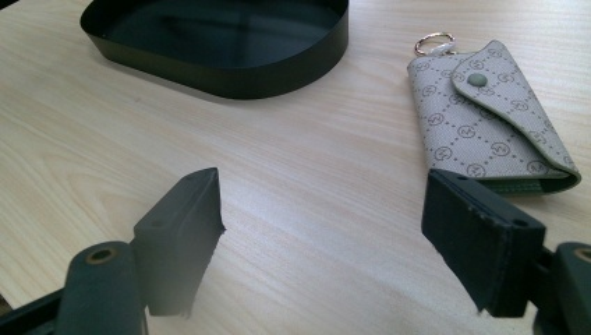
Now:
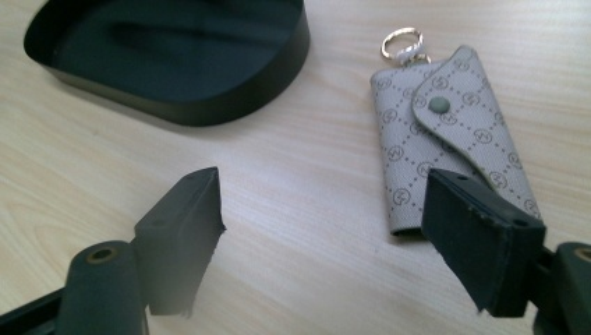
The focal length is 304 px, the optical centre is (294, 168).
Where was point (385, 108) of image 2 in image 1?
[424, 85]
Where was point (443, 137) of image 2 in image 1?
[483, 103]
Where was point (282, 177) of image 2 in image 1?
[321, 143]
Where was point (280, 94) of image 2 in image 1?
[320, 77]
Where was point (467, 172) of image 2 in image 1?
[505, 135]
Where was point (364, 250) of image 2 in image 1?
[403, 206]
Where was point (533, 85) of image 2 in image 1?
[557, 82]
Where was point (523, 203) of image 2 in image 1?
[562, 158]
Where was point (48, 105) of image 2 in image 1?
[92, 76]
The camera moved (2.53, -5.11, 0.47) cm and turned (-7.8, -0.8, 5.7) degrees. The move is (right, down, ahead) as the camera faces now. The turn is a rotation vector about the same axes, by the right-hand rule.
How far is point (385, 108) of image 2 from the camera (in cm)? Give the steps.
Match in image 1: (424, 85)
Lens distortion: small
Corrected for the turn = (424, 85) rotated by (7.8, 0.8, -5.7) degrees = (424, 24)
Parallax in y = 24 - 108 = -84 px
Pixels from centre = 24 - 168 = -144 px
Depth = (focal length * move down - pixels from centre * move ahead) / parallax = (304 * (-5.11) - (-144) * 0.47) / (-84) = (-1553.44 - (-67.68)) / (-84) = -1485.76 / (-84) = 17.7 cm
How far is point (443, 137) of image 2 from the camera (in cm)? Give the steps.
Match in image 1: (483, 103)
Lens distortion: small
Corrected for the turn = (483, 103) rotated by (7.8, 0.8, -5.7) degrees = (488, 37)
Parallax in y = 37 - 137 = -100 px
Pixels from centre = 37 - 168 = -131 px
Depth = (focal length * move down - pixels from centre * move ahead) / parallax = (304 * (-5.11) - (-131) * 0.47) / (-100) = (-1553.44 - (-61.57)) / (-100) = -1491.87 / (-100) = 14.9 cm
